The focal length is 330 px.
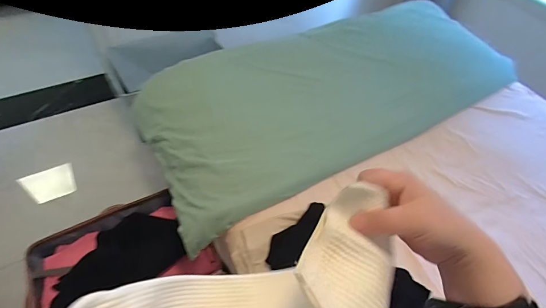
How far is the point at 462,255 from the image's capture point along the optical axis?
0.904ft

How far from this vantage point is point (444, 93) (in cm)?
139.2

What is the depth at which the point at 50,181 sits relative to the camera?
192.7cm

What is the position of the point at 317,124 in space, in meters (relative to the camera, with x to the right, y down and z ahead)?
(0.180, -0.116, 1.285)

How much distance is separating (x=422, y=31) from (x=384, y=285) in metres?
1.701

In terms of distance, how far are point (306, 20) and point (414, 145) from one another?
1274 millimetres

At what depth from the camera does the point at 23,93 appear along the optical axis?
79.63 inches

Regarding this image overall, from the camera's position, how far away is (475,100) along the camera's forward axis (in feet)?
4.601

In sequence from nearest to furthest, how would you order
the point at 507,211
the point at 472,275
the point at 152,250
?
the point at 472,275
the point at 507,211
the point at 152,250

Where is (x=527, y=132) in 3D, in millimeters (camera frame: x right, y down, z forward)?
(1080, -90, 1327)

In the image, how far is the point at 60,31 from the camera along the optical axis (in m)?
2.302

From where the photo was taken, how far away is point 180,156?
1174 mm

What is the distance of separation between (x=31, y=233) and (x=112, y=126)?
67.3cm

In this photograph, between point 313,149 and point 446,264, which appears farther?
point 313,149

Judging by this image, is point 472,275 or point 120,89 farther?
point 120,89

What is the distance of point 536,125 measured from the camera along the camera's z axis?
1.329m

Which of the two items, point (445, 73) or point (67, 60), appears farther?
point (67, 60)

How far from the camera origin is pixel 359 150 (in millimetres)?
1222

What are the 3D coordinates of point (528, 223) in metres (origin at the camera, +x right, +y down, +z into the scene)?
(0.871, 0.238, 1.074)

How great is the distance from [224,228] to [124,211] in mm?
623

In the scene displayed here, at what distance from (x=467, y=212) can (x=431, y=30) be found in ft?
3.293

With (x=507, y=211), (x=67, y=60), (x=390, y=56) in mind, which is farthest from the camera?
(x=67, y=60)

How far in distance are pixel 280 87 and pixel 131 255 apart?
86.5 centimetres
